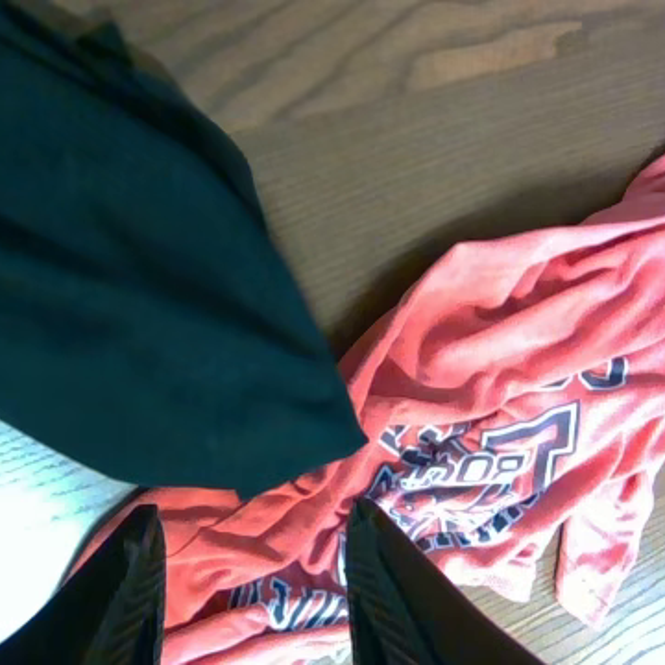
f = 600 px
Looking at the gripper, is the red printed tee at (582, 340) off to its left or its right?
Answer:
right
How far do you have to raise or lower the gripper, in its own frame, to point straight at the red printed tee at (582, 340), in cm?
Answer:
down: 7.7 centimeters
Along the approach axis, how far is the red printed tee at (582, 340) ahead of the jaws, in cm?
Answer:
23.9 centimeters
